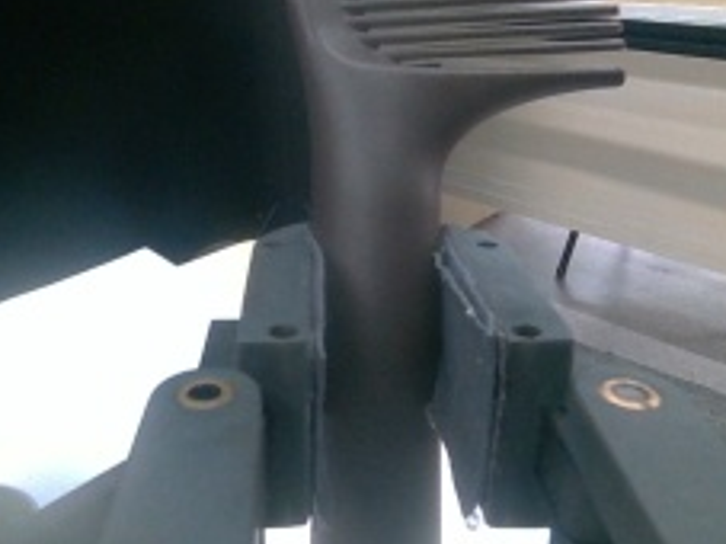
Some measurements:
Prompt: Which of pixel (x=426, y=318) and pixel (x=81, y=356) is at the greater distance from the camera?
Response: Pixel (x=81, y=356)

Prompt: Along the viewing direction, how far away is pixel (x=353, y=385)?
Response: 0.095 metres

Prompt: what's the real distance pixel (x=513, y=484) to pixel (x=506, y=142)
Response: 1.561 metres

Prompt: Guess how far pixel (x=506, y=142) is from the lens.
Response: 1.578 metres

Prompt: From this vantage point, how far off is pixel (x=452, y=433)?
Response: 0.090 metres

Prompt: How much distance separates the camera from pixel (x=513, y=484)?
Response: 0.079 metres

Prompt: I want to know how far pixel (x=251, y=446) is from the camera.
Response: 0.062 metres

